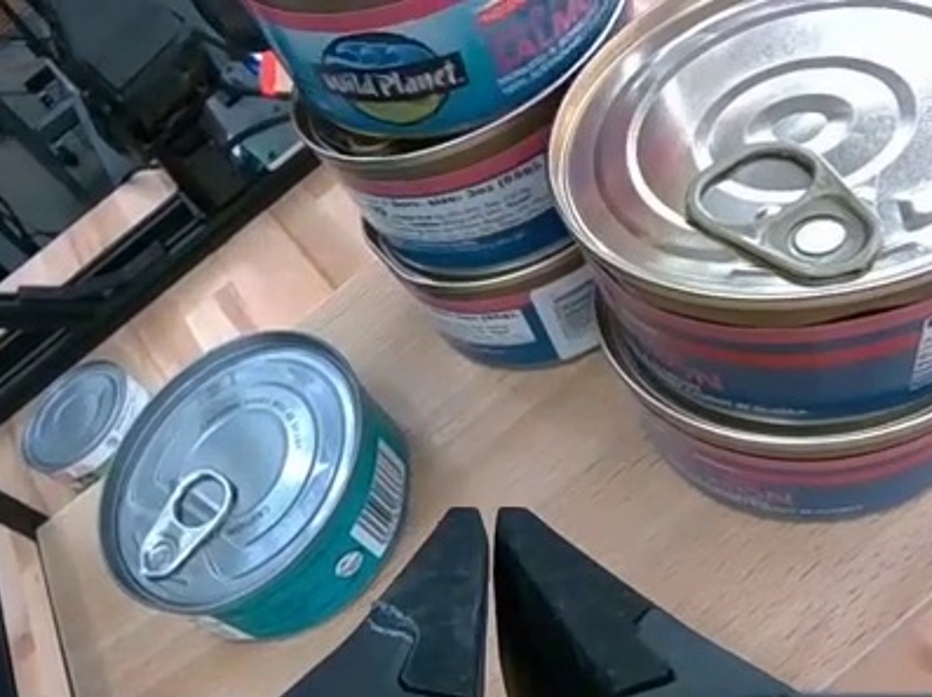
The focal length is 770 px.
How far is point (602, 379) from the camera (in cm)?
21.4
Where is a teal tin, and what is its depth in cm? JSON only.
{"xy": [252, 512], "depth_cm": 20.1}
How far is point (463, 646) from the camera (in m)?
0.066
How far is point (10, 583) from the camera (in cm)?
23.4
